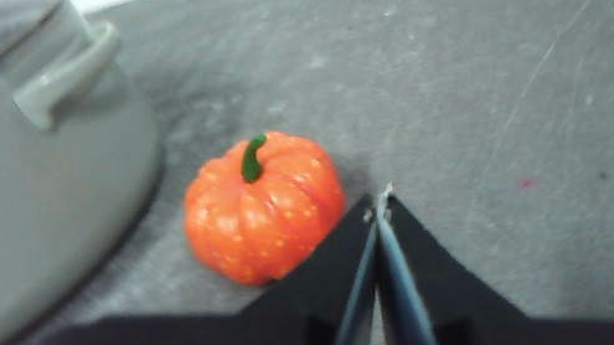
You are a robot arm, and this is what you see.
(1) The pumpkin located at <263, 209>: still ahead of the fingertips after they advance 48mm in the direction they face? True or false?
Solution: true
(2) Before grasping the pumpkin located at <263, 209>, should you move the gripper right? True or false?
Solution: false
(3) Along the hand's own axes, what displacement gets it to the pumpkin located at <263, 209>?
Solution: 54mm left, 72mm down, 113mm forward
